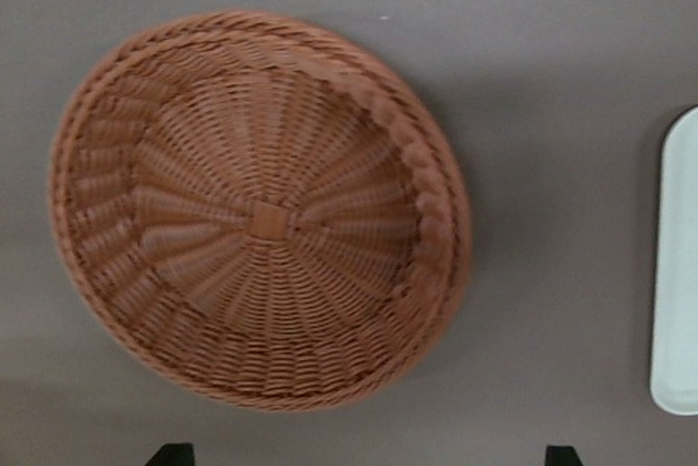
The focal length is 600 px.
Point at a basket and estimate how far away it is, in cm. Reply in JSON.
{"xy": [259, 206], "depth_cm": 44.6}
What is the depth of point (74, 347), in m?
0.519
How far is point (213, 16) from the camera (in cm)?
35.0
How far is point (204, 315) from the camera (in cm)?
48.4
